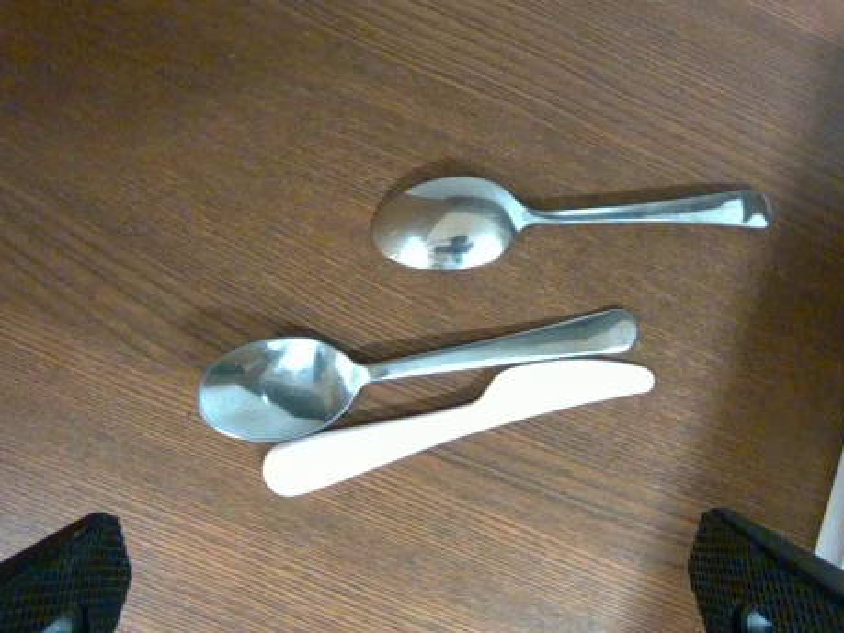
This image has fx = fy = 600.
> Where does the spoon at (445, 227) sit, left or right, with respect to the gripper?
My answer: right.
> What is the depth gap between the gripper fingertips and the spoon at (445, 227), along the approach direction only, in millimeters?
188 mm forward.
